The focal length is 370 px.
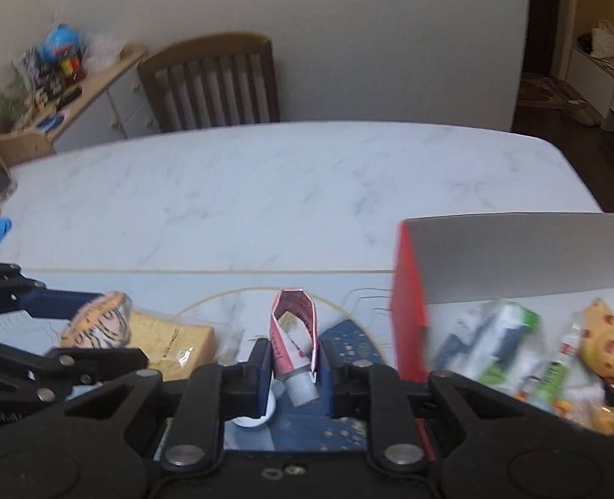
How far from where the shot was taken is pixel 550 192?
16.60 inches

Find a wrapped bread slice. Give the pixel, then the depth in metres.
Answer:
(174, 342), 0.303 metres

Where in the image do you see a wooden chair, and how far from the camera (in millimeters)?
(214, 85), 1142 millimeters

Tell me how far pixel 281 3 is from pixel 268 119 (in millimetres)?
398

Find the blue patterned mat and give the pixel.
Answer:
(344, 339)

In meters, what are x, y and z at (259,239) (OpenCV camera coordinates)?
(-0.054, -0.012, 0.418)

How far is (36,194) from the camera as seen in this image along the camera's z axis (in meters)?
0.571

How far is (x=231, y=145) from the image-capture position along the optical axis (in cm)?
56.1

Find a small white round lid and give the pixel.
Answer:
[261,421]

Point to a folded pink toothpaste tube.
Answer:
(294, 344)

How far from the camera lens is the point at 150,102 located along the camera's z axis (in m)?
1.125

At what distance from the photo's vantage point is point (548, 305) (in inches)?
12.24

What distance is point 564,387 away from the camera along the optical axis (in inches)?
9.90

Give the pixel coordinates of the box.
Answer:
(409,309)

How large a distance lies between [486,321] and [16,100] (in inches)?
46.52

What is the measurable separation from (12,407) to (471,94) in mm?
1403

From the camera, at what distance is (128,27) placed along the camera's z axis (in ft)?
3.269

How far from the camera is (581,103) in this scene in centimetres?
197.8

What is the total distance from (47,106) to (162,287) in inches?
35.70

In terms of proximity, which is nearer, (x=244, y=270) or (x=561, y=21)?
(x=244, y=270)

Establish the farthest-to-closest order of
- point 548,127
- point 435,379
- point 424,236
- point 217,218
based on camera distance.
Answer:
1. point 548,127
2. point 217,218
3. point 424,236
4. point 435,379

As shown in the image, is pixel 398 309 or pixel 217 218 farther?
pixel 217 218

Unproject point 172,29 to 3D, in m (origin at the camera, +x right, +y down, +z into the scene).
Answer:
(-0.437, -0.733, 1.018)
